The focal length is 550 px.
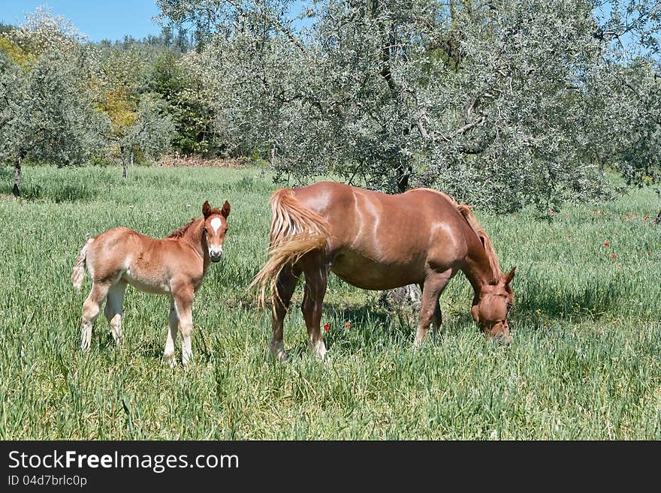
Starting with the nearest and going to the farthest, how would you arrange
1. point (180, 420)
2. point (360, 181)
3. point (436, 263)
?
point (180, 420), point (436, 263), point (360, 181)

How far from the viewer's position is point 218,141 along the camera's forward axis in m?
56.1

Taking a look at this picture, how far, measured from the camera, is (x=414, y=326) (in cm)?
763

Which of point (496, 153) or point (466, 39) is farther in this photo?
point (466, 39)

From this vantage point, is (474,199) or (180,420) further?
(474,199)

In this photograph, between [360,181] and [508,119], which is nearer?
[508,119]

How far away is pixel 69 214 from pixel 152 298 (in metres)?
9.62

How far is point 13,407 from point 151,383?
1.12 m

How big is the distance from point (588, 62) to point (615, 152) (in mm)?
4858

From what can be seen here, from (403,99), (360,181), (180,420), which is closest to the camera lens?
(180,420)

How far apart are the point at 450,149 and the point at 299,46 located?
264 centimetres

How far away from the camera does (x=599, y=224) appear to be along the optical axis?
17672mm

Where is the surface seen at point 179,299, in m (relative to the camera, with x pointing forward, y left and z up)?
(5.57, 1.53, -0.54)

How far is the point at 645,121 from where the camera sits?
9227mm

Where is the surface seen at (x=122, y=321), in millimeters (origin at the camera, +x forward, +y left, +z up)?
(6270, 2367, -853)

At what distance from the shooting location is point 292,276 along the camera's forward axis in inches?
226

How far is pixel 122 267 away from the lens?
545cm

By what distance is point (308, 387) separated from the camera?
475cm

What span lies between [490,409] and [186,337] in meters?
2.93

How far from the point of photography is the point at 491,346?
6.12 m

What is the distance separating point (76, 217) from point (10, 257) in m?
5.31

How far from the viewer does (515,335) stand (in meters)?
6.93

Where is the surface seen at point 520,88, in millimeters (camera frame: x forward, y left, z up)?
(7164, -2471, 2056)
